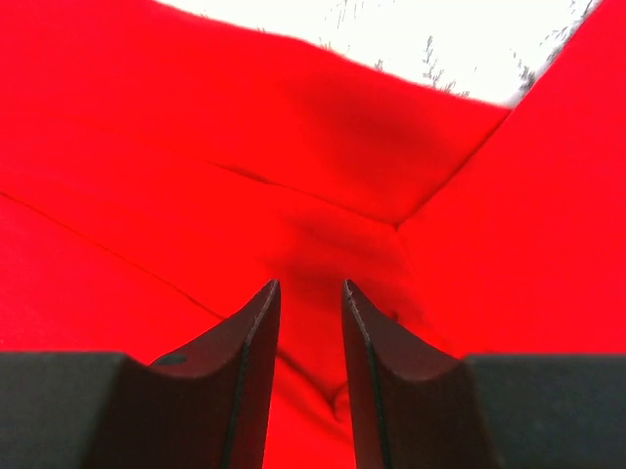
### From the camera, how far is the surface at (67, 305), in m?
Roughly 0.210 m

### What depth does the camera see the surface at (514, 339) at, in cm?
Roughly 16.1 cm

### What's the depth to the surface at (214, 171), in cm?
Roughly 16.9 cm

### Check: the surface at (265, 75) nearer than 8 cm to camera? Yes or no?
No

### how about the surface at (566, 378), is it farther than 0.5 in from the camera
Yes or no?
Yes

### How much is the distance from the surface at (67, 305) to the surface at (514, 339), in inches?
Roughly 8.9 in

